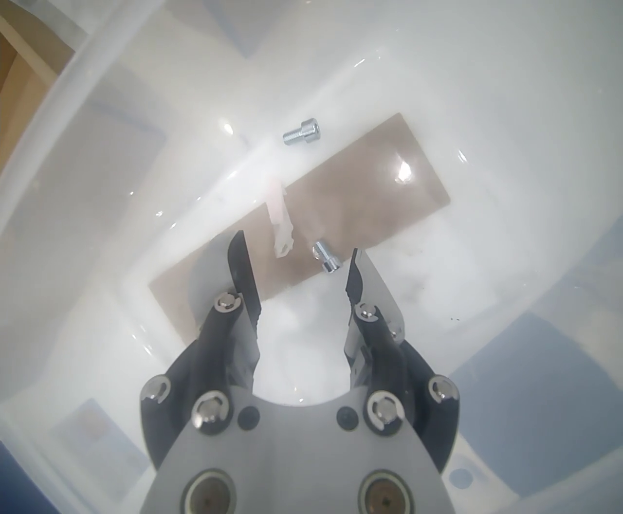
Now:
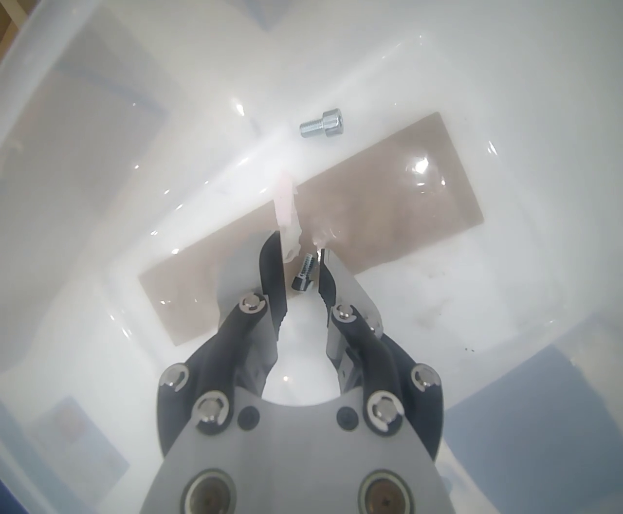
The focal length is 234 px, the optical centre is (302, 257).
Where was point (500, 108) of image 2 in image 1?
[453, 103]
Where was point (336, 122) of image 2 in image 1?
[312, 130]
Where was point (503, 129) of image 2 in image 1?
[458, 121]
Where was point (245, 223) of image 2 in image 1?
[242, 225]
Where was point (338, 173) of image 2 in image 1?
[320, 173]
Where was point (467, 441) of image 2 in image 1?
[466, 409]
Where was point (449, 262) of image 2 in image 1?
[425, 241]
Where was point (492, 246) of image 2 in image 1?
[461, 223]
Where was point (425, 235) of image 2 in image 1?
[401, 219]
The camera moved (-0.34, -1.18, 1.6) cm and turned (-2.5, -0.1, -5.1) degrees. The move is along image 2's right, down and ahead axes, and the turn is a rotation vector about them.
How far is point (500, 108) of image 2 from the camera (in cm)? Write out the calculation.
Match in image 1: (453, 103)
Lens distortion: too large to triangulate
Estimated depth ≈ 10.9 cm
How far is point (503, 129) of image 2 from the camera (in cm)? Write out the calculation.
Match in image 1: (458, 121)
Lens distortion: too large to triangulate
Estimated depth ≈ 11.0 cm
